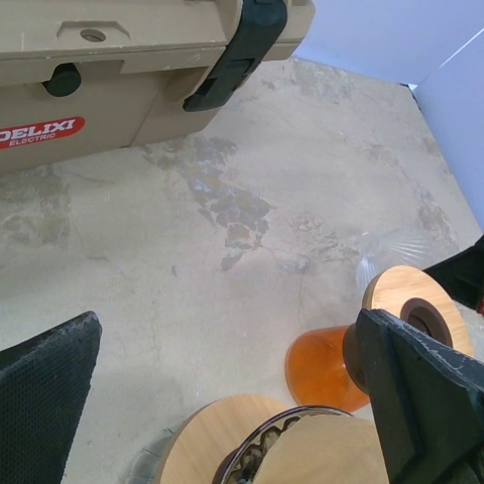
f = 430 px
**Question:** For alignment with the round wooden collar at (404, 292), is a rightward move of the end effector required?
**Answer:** yep

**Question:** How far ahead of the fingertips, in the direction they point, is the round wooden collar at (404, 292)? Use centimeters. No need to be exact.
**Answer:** 12

